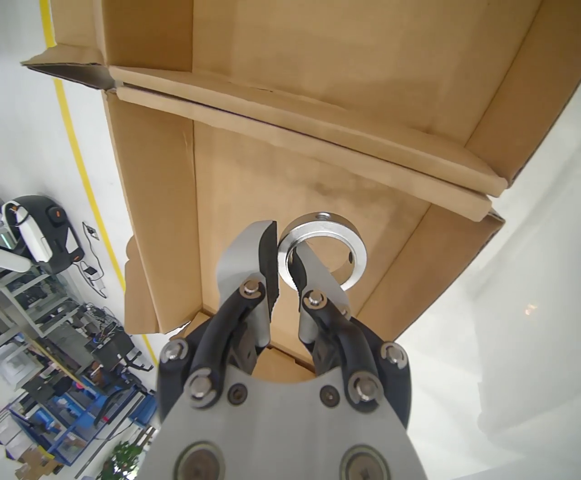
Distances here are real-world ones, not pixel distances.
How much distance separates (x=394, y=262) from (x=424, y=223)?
0.043 m

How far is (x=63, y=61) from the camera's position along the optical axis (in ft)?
0.380

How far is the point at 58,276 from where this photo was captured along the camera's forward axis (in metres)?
2.806

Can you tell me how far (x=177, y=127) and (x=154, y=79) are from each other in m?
0.073

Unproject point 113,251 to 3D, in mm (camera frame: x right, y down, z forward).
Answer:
(-1479, 69, 1828)

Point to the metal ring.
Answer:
(317, 227)

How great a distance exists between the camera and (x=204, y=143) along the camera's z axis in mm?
194

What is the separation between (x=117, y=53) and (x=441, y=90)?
0.192m

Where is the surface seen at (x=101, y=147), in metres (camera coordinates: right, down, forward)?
(-1.086, -0.571, 1.234)

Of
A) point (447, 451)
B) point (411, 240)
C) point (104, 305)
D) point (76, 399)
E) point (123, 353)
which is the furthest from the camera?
point (76, 399)

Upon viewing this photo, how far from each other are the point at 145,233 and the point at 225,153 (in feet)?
0.364

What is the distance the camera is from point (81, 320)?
3276 mm

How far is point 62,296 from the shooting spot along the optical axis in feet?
10.107

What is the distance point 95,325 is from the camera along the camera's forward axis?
3.132 m

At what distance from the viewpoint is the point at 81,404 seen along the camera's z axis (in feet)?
11.475

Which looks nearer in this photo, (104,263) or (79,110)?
(79,110)

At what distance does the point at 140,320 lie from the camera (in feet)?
1.076

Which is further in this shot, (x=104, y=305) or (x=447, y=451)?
(x=104, y=305)
